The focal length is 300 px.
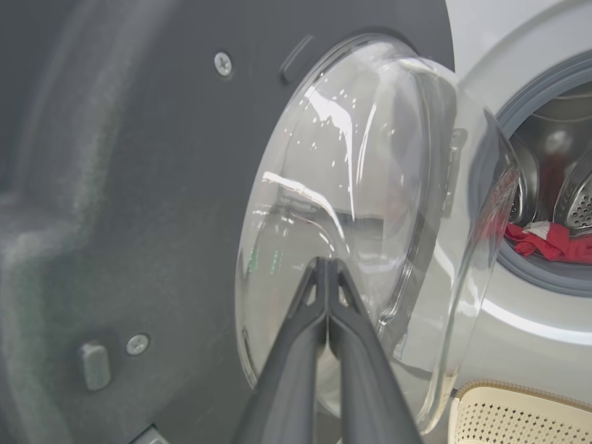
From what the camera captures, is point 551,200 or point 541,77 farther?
point 551,200

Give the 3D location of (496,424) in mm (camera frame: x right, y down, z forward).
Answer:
(318, 325, 447)

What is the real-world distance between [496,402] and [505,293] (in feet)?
0.555

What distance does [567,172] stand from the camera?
22.14 inches

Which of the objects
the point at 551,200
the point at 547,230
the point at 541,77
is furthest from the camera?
the point at 551,200

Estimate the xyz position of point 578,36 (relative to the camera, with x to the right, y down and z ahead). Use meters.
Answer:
(0.305, -0.202, 0.279)

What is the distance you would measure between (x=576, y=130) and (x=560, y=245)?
273 mm

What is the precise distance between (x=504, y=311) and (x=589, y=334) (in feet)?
0.376

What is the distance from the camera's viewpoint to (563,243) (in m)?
0.415

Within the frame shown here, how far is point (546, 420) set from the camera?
413 mm

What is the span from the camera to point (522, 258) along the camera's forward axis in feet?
1.334

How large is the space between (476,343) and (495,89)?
39.9cm

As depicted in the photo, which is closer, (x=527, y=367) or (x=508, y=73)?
(x=508, y=73)

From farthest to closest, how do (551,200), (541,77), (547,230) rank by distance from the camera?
(551,200) > (547,230) > (541,77)

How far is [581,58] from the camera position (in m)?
0.284

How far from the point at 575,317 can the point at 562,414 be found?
0.473ft

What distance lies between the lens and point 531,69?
12.30 inches

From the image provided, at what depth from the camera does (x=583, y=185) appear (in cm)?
55.6

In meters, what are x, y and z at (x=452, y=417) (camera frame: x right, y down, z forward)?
(0.224, 0.281, 0.412)

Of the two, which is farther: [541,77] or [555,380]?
[555,380]

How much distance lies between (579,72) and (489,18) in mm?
116

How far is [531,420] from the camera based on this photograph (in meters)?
0.421

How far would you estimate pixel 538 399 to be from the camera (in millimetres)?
406
